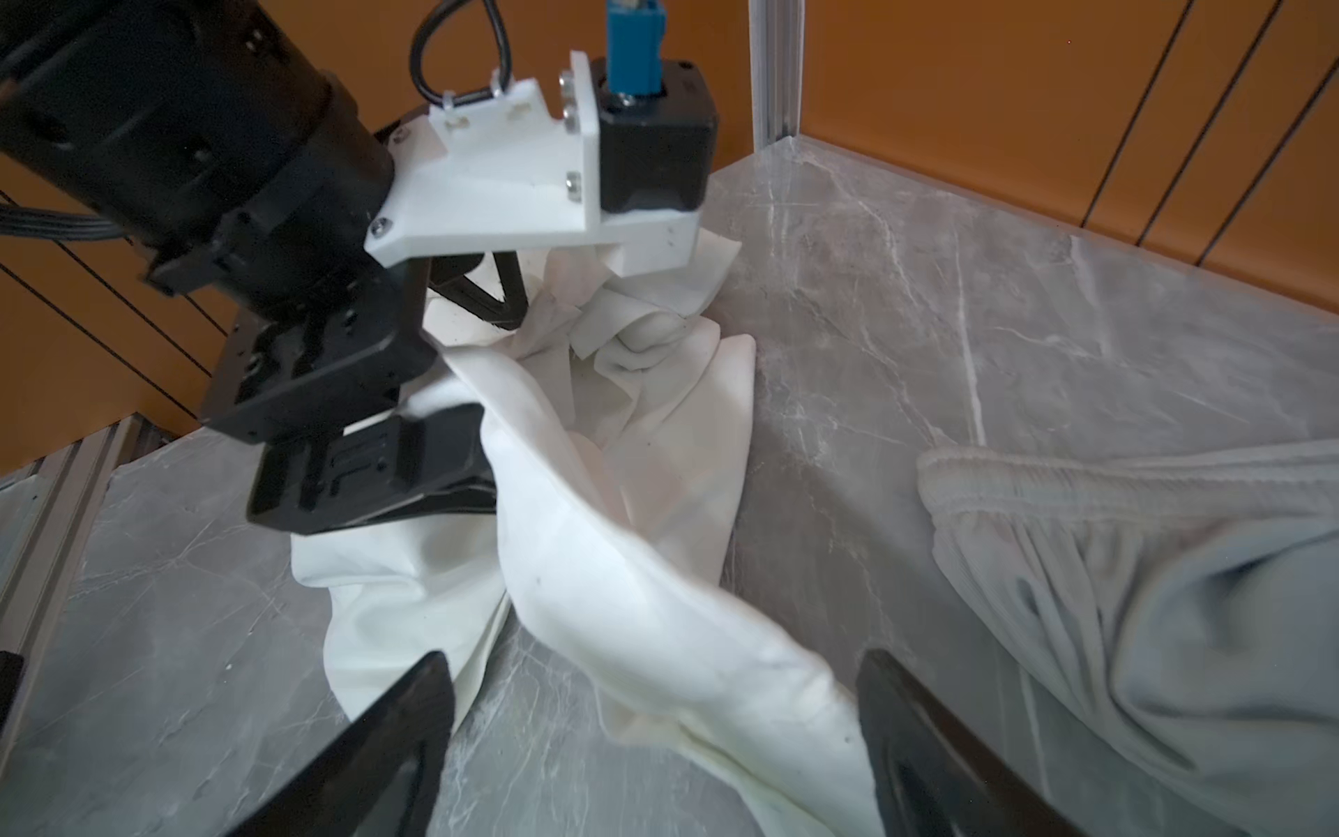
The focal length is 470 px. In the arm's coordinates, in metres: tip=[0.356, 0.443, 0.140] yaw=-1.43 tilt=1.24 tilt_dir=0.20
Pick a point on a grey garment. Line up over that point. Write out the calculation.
Grey garment: at (1151, 577)
Going straight down, the gripper lands at: (708, 774)
Offset right in the image ≈ 0.166 m
Offset up in the image ≈ 0.042 m
Image right, in the arm's axes = (cos(yaw), sin(yaw)) = (cos(-1.43), sin(-1.43)) = (0.140, -0.990)
Image up, in the arm's axes = (-sin(yaw), cos(yaw)) = (0.990, 0.140)
Move = offset right × image right + offset up × image up = 0.166 × (0.140, -0.990) + 0.042 × (0.990, 0.140) = (0.065, -0.158) m
Target = tip + move = (0.356, 0.443) + (0.065, -0.158) = (0.421, 0.285) m
Length of the move = √(0.065² + (-0.158)²) = 0.171 m
Lined up before moving (within 0.02 m)? 0.171 ≥ 0.02, so no
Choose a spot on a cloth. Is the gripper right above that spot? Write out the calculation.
Cloth: at (616, 388)
Going straight down, the gripper lands at: (708, 774)
Offset right in the image ≈ -0.040 m
Offset up in the image ≈ 0.186 m
Image right, in the arm's axes = (cos(yaw), sin(yaw)) = (cos(-1.43), sin(-1.43)) = (0.140, -0.990)
Image up, in the arm's axes = (-sin(yaw), cos(yaw)) = (0.990, 0.140)
Move = offset right × image right + offset up × image up = -0.040 × (0.140, -0.990) + 0.186 × (0.990, 0.140) = (0.179, 0.066) m
Target = tip + move = (0.356, 0.443) + (0.179, 0.066) = (0.535, 0.509) m
Length of the move = √(0.179² + 0.066²) = 0.191 m
Lined up (within 0.02 m)? 0.191 ≥ 0.02, so no
